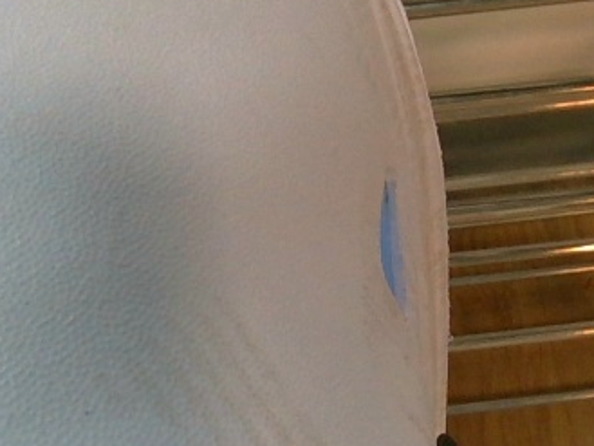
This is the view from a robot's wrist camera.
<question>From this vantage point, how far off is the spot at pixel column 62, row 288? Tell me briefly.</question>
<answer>Somewhere near 6.4 centimeters.</answer>
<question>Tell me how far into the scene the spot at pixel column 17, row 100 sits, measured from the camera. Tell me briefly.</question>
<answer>Looks like 7.0 centimeters.</answer>
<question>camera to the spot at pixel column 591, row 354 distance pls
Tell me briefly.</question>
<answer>Estimated at 59.9 centimeters.</answer>
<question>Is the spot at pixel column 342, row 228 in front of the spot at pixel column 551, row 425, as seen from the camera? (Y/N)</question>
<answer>Y</answer>
